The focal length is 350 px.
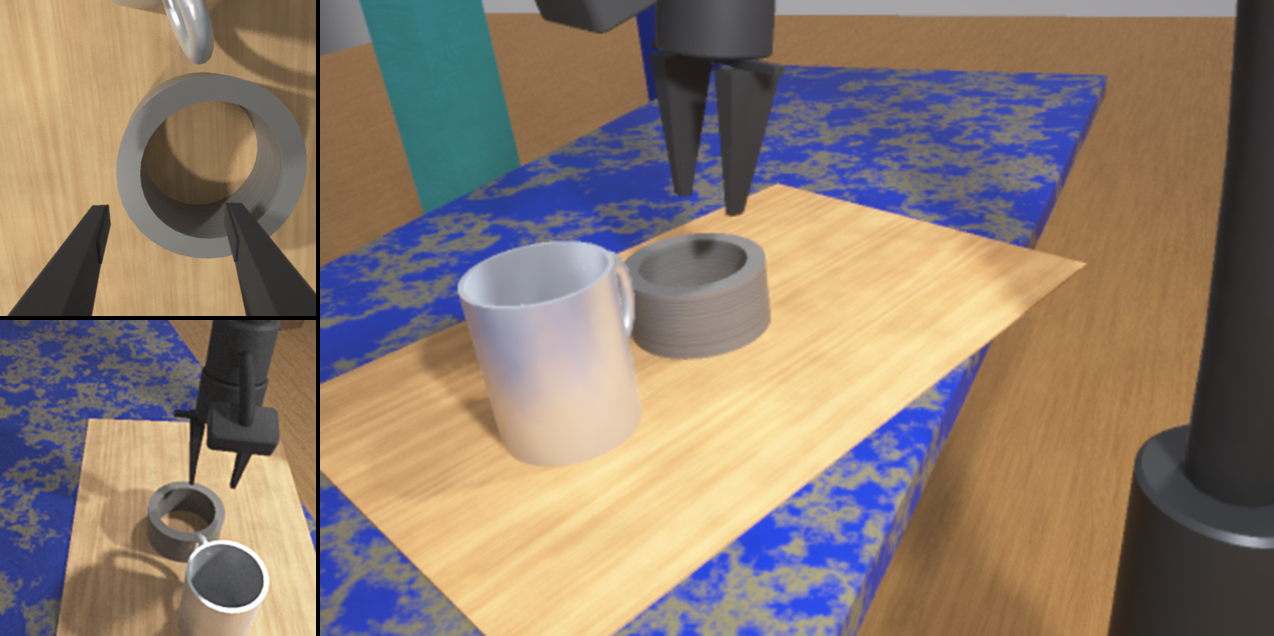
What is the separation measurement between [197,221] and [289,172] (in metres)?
0.063

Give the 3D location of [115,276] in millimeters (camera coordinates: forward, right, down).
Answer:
(254, -31, 85)

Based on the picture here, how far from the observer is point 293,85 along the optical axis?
0.724 ft

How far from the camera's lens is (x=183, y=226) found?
0.669ft

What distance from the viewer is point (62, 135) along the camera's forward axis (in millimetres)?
226

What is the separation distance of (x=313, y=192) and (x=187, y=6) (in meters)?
0.169

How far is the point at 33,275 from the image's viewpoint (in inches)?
9.96

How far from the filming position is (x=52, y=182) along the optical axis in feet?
0.770

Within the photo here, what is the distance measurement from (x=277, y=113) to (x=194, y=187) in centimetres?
8.2

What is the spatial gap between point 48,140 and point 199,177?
3.96 inches

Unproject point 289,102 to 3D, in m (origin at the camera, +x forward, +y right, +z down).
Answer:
(0.223, 0.084, -0.036)

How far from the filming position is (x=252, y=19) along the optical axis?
21.0 cm

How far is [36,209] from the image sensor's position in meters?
0.240

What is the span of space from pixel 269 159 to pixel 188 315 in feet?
0.454

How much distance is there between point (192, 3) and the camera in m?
0.125

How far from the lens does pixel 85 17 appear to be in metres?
0.208

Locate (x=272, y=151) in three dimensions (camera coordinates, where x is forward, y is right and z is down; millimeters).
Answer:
(200, 66, -4)
